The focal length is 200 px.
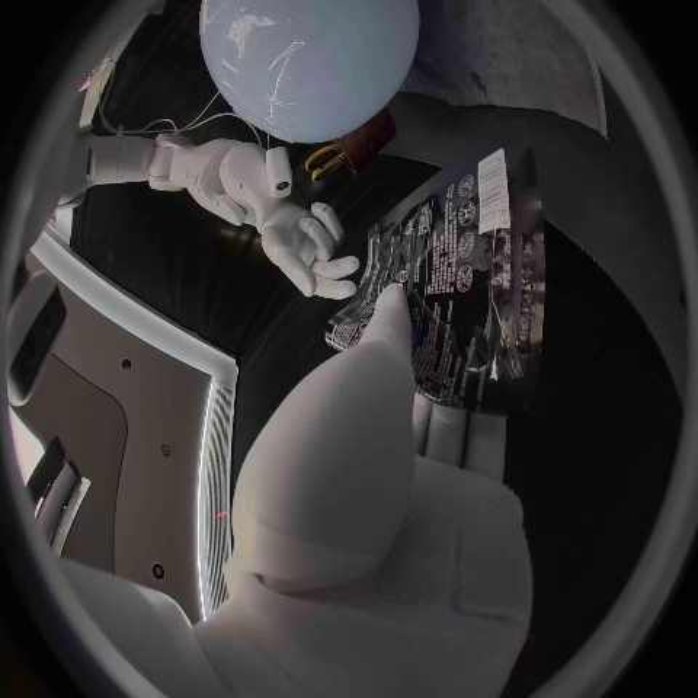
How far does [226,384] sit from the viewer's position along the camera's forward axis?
132.6cm

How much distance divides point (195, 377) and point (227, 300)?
1.645ft

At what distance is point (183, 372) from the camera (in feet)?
3.534

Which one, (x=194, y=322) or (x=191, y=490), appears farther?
(x=194, y=322)

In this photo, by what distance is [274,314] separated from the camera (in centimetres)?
128.8

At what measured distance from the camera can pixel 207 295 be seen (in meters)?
1.103

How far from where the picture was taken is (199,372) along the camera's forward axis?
118.5 cm

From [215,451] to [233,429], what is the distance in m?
0.181

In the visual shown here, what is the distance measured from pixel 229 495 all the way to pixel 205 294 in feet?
3.390

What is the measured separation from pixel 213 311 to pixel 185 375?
16.24 inches

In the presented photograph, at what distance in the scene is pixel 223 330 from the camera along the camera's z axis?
4.389 ft

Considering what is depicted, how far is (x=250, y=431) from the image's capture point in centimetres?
105.1

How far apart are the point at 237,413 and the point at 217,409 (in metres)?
0.156

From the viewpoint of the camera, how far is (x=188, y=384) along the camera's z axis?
1.075 m

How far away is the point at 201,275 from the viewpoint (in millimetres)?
996

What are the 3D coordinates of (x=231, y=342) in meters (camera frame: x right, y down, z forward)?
(-0.969, -0.037, 1.432)

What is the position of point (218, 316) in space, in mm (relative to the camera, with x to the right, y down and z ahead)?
(-961, -185, 1238)

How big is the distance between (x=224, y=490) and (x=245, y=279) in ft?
3.490

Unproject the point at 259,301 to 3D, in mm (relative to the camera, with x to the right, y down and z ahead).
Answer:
(-643, -259, 1281)
